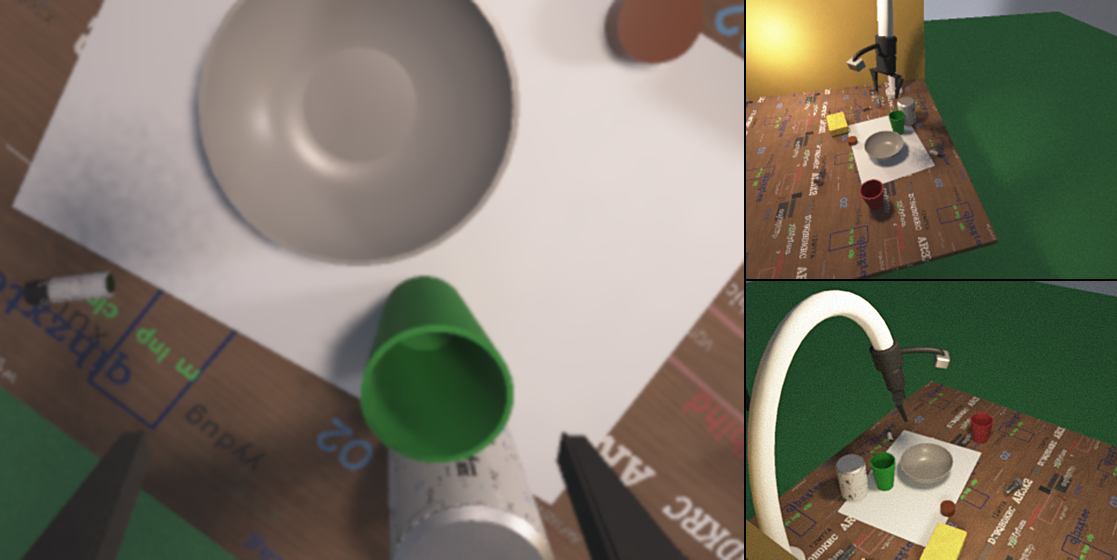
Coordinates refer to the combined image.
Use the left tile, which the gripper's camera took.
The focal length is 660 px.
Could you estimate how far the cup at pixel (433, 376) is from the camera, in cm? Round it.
37 cm
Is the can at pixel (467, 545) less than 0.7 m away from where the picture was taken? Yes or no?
Yes
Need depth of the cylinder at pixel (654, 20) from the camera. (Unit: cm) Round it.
32 cm
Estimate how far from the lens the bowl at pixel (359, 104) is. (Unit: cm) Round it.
35 cm
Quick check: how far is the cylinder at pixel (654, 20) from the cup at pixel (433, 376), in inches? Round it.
8 in
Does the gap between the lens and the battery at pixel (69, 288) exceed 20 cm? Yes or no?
Yes
